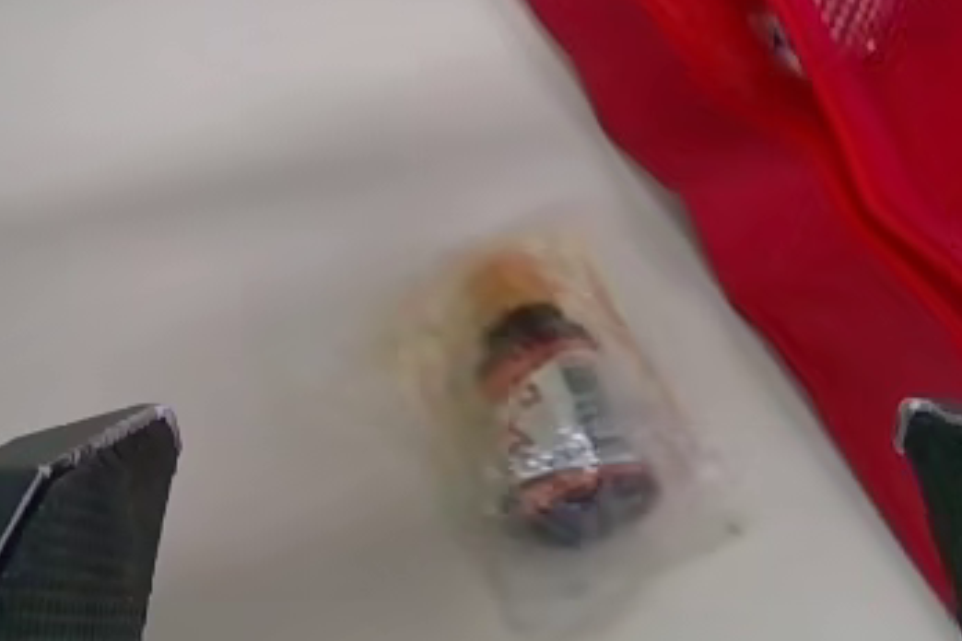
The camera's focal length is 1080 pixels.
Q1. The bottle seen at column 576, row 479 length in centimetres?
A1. 6.4 centimetres.

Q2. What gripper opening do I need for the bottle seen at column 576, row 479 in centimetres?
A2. Around 2.6 centimetres across.

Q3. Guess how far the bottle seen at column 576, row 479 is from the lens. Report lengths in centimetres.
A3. 20.4 centimetres, roughly.

